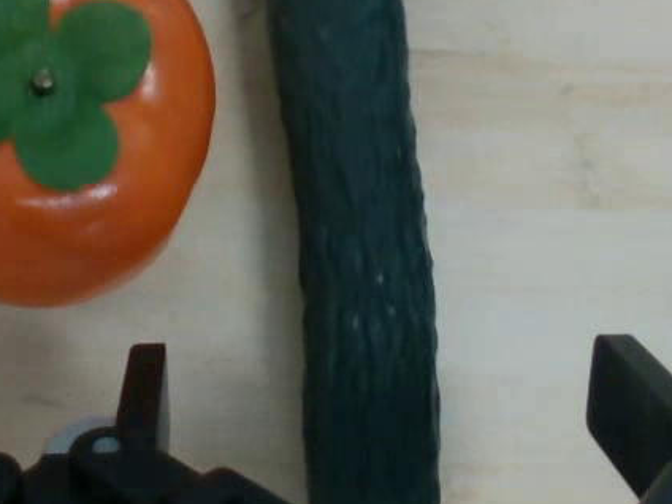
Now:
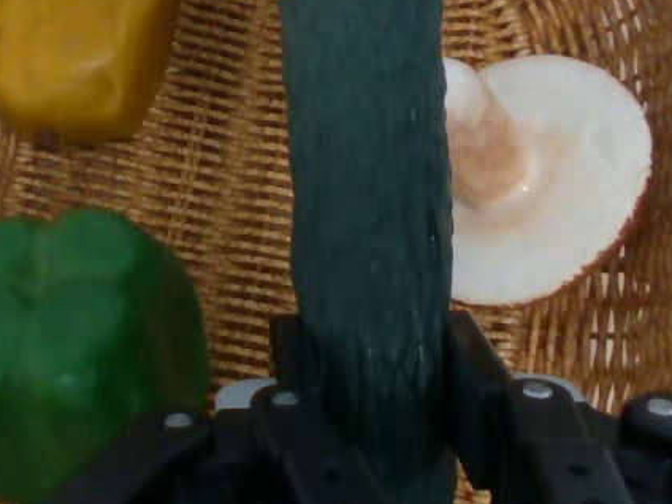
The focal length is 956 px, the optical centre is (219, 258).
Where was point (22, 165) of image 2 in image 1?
out of view
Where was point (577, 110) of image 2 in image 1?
out of view
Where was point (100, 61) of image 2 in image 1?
out of view
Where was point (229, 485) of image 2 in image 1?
moved
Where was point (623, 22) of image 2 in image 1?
out of view
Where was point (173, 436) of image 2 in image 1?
on the gripper
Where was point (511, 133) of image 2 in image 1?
out of view
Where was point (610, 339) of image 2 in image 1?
out of view
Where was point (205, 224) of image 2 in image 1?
out of view
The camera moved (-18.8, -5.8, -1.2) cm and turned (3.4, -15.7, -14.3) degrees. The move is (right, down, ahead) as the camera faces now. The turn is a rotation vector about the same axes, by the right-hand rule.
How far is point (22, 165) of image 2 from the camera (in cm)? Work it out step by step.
Same point in image 1: out of view, so can't triangulate
Estimated depth: about 32.5 cm
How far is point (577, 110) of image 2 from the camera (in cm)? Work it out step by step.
Same point in image 1: out of view, so can't triangulate
Estimated depth: about 25.9 cm
